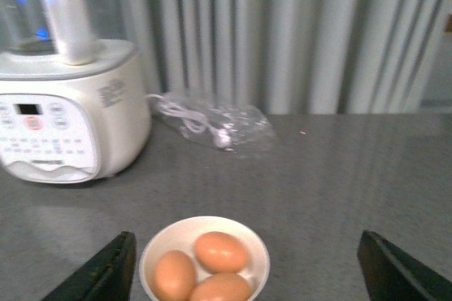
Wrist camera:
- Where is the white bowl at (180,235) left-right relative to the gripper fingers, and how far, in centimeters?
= left by 4.5
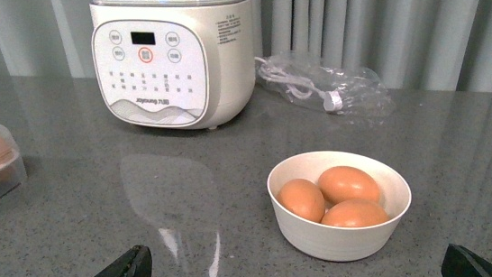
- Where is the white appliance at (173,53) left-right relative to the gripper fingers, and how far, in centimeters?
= left by 11.3
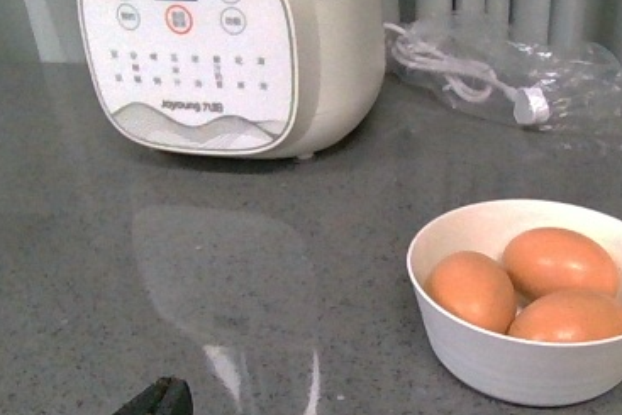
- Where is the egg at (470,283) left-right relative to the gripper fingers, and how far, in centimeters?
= right by 2.3
